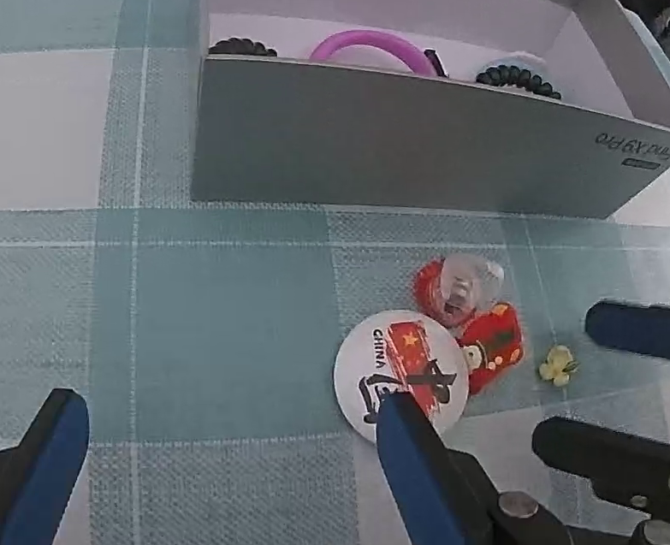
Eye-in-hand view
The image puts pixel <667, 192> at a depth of 24.1 centimeters.
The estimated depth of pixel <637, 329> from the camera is 16.4 centimeters.
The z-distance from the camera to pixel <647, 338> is 16.2 centimeters.
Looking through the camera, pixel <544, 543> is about 7.0 centimeters away.
